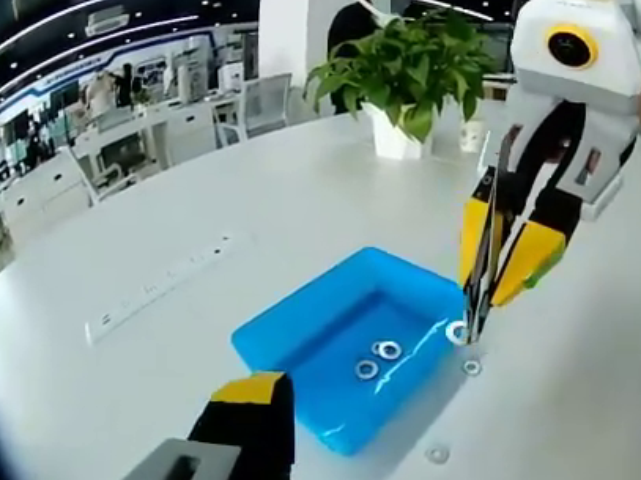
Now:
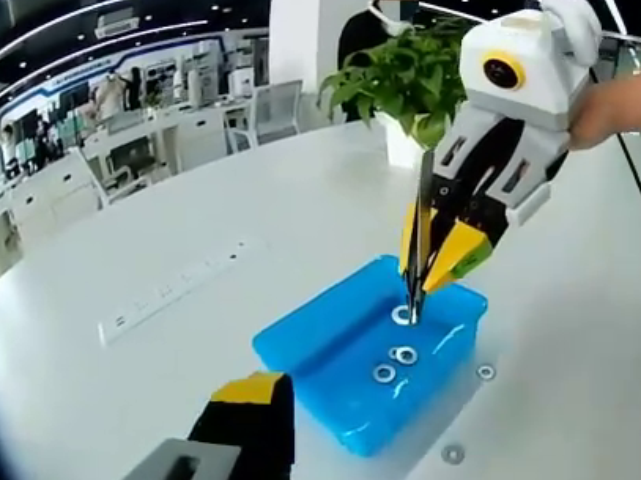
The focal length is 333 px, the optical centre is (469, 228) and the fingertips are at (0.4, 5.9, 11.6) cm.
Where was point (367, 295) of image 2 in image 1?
[350, 289]
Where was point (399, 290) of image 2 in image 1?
[383, 284]
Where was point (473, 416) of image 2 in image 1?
[459, 413]
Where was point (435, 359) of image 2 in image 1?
[419, 354]
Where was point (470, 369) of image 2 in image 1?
[455, 364]
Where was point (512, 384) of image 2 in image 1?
[503, 381]
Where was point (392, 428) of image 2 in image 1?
[375, 426]
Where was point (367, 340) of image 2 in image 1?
[349, 335]
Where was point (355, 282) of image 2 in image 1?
[337, 275]
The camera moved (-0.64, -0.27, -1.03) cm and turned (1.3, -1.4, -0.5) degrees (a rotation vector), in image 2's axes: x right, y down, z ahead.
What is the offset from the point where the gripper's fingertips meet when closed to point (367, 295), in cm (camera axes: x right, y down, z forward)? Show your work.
Match in image 1: (350, 289)
Lens distortion: small
Corrected for the turn = (350, 289) rotated by (-1.3, 1.4, 0.5) degrees = (358, 295)
Shift in x = 358 - 367 = -9 px, too small to triangulate
Estimated depth ≈ 31.3 cm
Right of the camera ≈ -10.0 cm
Down from the camera ≈ 6.5 cm
Offset = (right, down, depth) - fingertips = (-10.0, 6.5, 31.3) - (0.4, 5.9, 11.6) = (-10.4, 0.6, 19.7) cm
Between the fingers? no
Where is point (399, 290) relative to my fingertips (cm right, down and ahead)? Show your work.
Match in image 1: (383, 284)
Lens distortion: small
Corrected for the turn = (383, 284) rotated by (-1.3, 1.4, 0.5) degrees = (391, 291)
Shift in x = 391 - 399 = -8 px, too small to triangulate
Estimated depth ≈ 33.3 cm
Right of the camera ≈ -7.2 cm
Down from the camera ≈ 6.3 cm
Offset = (right, down, depth) - fingertips = (-7.2, 6.3, 33.3) - (0.4, 5.9, 11.6) = (-7.6, 0.4, 21.7) cm
Between the fingers? no
